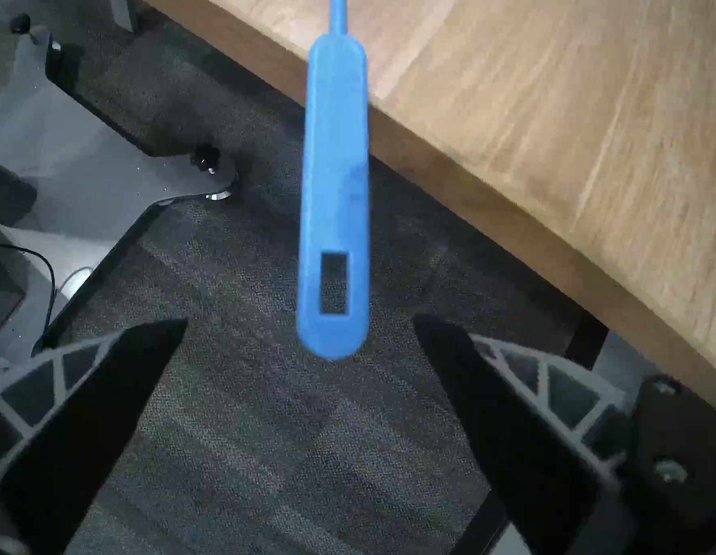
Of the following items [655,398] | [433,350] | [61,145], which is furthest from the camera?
[61,145]

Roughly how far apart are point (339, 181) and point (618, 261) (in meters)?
0.104

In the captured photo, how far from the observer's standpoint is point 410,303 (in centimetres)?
91.6

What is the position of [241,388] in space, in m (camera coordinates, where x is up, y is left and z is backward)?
(-0.244, 0.246, -0.839)

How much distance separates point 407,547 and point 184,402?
22.66 inches

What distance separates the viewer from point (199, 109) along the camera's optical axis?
90.5cm

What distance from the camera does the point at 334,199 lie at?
0.124 m

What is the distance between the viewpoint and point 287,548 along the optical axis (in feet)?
2.676

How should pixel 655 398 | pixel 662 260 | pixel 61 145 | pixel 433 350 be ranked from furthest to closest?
pixel 61 145 > pixel 662 260 > pixel 433 350 > pixel 655 398

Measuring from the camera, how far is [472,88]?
14.3 cm

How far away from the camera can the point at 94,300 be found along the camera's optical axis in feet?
2.646

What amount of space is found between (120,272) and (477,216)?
0.886 m

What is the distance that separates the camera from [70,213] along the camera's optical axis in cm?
73.6

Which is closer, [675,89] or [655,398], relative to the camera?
[655,398]

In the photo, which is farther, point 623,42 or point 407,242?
point 407,242

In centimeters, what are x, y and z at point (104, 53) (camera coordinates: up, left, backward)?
(61.3, 69.2, -88.8)

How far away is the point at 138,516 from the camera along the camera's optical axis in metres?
0.774

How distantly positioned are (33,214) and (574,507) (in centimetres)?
100.5

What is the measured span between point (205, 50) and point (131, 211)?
51.0cm

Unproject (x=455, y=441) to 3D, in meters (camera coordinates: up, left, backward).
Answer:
(-0.358, -0.215, -0.893)

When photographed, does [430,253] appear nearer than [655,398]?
No

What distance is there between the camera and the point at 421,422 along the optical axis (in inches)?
34.92

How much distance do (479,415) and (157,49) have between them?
1.188 meters
